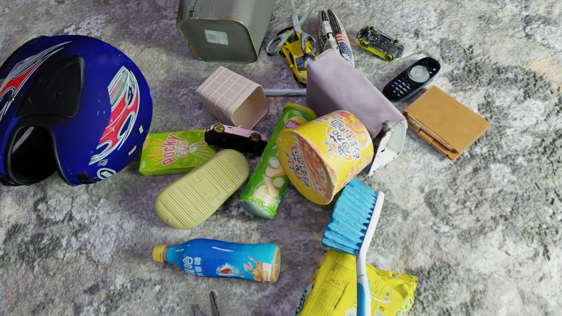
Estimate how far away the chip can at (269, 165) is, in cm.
74.6
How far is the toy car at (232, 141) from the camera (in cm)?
77.7
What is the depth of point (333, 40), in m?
0.819
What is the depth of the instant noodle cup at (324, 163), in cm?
66.5
